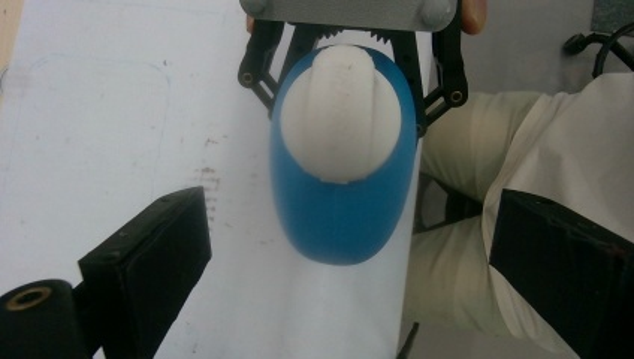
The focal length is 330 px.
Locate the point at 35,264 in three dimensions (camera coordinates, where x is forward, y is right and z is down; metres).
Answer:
(0.374, -0.328, 0.098)

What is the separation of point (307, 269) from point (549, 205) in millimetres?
302

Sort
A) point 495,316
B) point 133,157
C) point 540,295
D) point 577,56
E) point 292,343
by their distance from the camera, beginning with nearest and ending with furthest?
point 540,295
point 292,343
point 133,157
point 495,316
point 577,56

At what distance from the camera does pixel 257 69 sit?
6.39 inches

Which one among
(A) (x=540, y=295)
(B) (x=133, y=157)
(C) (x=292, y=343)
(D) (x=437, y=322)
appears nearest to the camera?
(A) (x=540, y=295)

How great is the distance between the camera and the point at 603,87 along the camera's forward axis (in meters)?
0.411

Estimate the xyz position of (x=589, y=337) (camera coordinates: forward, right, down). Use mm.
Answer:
(66, 56, 32)

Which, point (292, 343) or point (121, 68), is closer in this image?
point (292, 343)

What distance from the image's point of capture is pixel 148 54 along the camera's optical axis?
0.393 meters

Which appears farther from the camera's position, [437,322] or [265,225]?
[437,322]

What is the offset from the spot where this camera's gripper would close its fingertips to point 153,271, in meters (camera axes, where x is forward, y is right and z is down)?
(-0.044, -0.045, 0.012)

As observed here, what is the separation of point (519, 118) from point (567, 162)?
0.103 meters

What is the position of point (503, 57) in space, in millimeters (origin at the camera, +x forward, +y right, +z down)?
(1036, 597, -394)

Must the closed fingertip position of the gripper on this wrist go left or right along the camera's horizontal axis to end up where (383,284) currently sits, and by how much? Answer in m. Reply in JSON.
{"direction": "right", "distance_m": 0.063}

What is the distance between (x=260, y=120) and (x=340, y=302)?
0.739 ft

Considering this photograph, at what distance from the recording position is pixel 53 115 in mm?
390

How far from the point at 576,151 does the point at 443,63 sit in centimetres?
35.6

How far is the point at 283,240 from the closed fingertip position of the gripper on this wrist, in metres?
0.263

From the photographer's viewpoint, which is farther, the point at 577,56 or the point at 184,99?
the point at 577,56

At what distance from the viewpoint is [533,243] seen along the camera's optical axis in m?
0.081

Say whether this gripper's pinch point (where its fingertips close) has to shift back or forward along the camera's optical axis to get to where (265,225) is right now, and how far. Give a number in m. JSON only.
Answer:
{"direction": "forward", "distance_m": 0.254}

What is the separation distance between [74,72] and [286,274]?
356mm

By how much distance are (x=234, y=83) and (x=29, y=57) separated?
0.259 m

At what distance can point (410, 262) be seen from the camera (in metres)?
0.500

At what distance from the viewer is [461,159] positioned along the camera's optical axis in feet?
1.639

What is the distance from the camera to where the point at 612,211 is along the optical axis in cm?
34.0

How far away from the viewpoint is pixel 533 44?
3.404ft
